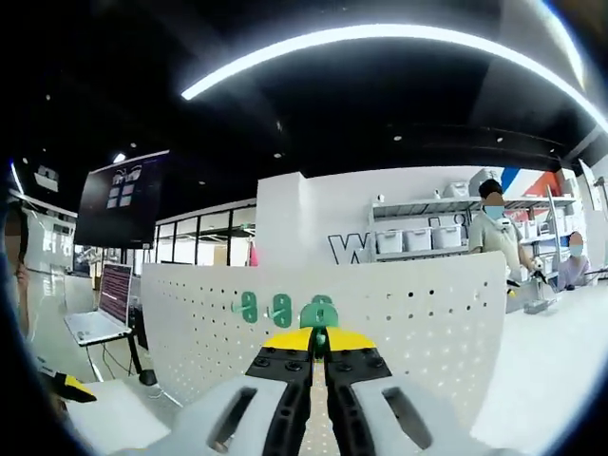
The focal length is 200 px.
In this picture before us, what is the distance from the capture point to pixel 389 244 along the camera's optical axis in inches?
80.25

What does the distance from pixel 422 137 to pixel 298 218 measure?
2.07 m

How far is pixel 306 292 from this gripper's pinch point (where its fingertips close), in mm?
112

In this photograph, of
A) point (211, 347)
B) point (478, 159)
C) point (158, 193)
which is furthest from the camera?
point (478, 159)

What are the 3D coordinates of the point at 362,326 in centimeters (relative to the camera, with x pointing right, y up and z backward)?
(5.5, -10.7, -21.2)

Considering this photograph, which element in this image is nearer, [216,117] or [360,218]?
[216,117]

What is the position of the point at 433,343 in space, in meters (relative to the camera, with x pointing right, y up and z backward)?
(0.141, -0.130, -0.183)

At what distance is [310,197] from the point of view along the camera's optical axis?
3.05 metres

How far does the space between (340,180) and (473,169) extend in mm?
2201

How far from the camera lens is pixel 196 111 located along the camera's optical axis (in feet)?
5.83

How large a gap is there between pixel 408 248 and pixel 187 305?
212.5 cm

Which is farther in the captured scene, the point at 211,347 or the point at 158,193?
the point at 158,193

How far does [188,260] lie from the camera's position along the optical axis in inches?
164.93

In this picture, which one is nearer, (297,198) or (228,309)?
(228,309)

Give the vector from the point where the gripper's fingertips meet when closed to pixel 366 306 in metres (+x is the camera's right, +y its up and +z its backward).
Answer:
(0.047, -0.027, -0.087)

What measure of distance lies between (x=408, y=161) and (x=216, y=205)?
156.49 inches

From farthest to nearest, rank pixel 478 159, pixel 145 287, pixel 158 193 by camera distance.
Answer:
pixel 478 159
pixel 158 193
pixel 145 287

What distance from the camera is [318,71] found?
5.049 ft

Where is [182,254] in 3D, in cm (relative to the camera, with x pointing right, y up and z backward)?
(-334.5, -50.7, -431.0)

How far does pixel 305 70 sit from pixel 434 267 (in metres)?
2.16

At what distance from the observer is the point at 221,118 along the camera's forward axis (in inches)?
78.40

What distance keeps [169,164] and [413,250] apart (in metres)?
2.18

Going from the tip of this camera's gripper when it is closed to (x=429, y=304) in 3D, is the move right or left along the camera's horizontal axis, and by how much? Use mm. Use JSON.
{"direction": "right", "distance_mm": 120}

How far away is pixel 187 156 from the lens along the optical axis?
250.5cm

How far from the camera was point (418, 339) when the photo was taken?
0.19 meters

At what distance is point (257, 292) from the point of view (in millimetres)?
255

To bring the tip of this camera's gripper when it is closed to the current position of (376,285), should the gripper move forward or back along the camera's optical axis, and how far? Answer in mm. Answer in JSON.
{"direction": "forward", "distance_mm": 88}
